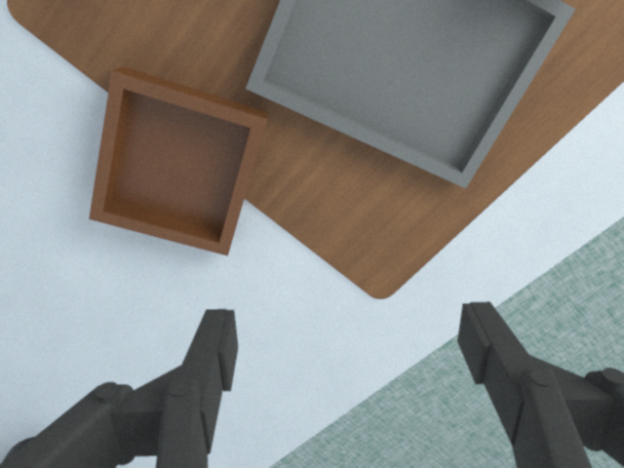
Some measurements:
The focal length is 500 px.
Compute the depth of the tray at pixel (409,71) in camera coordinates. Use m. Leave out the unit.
0.304
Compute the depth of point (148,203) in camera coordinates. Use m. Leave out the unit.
0.333
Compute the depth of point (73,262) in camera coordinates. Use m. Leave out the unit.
0.355
